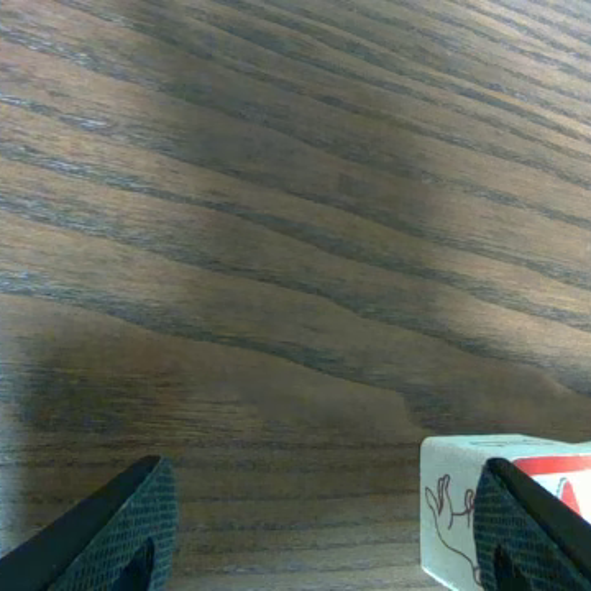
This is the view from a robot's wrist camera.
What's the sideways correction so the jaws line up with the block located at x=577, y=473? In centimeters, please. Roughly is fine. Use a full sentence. The lateral offset of the block located at x=577, y=473 from the gripper fingertips is 5 centimeters to the right.
